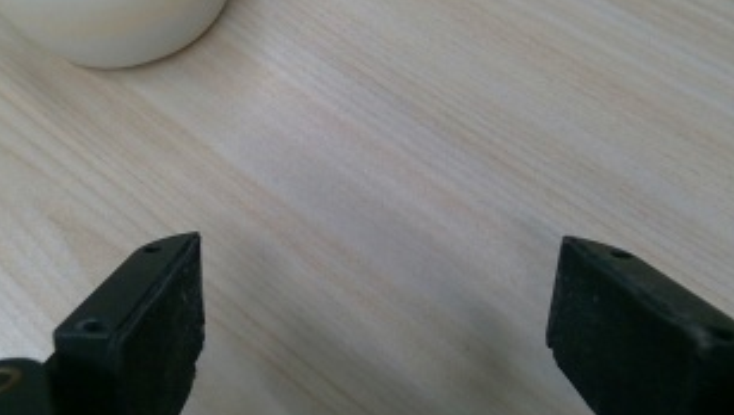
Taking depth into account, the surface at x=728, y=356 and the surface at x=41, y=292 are 13.4 cm apart.
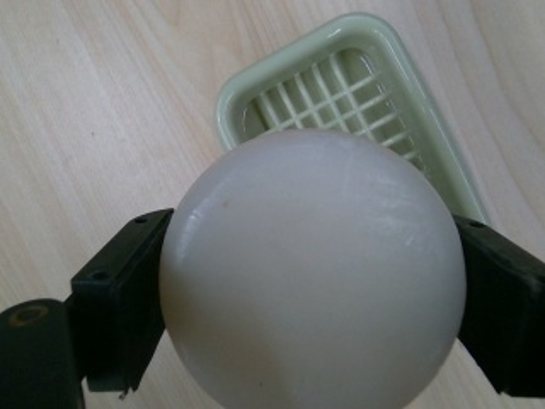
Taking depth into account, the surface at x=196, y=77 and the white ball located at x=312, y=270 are 14.6 cm apart.
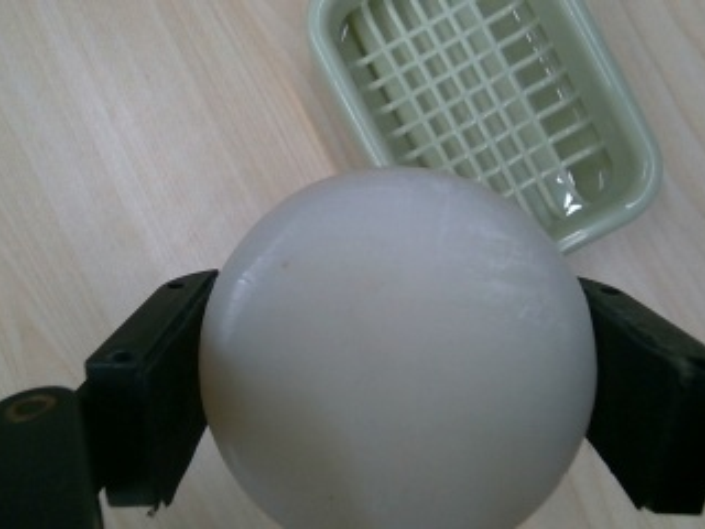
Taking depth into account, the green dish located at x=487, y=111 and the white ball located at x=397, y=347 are 13.2 cm apart.
